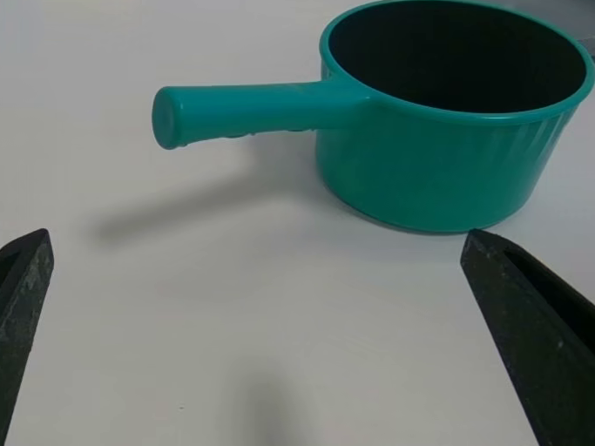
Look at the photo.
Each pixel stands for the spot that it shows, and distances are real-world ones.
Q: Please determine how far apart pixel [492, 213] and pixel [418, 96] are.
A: About 0.091 m.
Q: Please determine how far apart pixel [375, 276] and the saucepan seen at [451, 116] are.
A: About 0.070 m.
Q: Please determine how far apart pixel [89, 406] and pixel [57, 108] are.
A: About 0.207 m.
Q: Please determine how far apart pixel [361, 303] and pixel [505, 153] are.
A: About 0.080 m.
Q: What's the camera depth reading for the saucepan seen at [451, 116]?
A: About 0.218 m.
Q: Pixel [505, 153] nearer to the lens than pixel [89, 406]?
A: No.
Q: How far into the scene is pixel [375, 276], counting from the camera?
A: About 0.243 m.
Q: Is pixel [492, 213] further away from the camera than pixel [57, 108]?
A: No.
